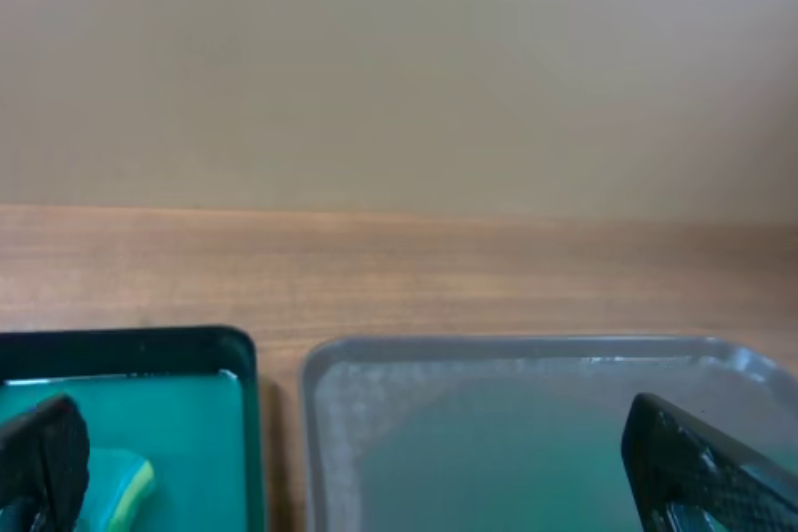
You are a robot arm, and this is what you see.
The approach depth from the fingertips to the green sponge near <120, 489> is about eleven centimetres.
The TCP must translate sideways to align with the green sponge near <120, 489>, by twelve centimetres to the left.
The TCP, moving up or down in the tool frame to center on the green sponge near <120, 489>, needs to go sixteen centimetres down.
